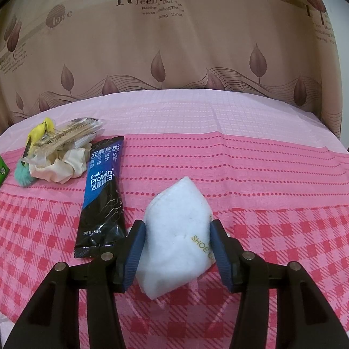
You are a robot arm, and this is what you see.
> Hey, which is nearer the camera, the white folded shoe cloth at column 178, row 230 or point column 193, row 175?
The white folded shoe cloth at column 178, row 230
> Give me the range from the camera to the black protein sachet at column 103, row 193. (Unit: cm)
Around 14.8 cm
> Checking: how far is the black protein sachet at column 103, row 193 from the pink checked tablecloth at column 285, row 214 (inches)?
Around 7.4 in
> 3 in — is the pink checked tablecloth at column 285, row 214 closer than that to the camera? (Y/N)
N
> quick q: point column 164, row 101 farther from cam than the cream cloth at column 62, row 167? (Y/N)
Y
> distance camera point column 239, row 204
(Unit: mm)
Around 156 mm
